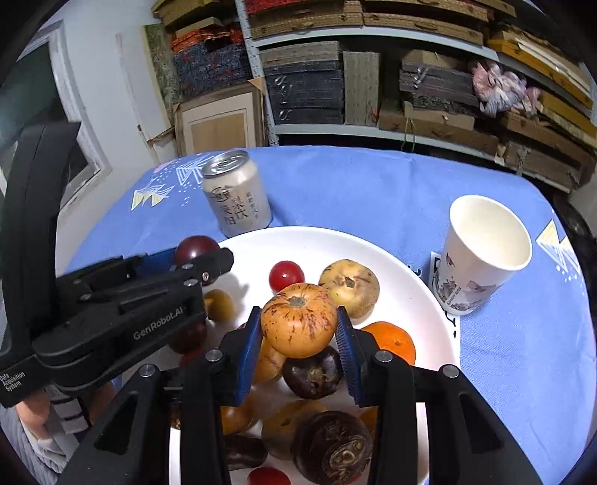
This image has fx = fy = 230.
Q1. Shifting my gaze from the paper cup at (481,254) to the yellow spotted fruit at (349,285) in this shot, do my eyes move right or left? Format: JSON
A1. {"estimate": "left"}

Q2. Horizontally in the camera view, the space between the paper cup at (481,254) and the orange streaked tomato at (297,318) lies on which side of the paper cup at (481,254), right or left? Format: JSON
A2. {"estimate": "left"}

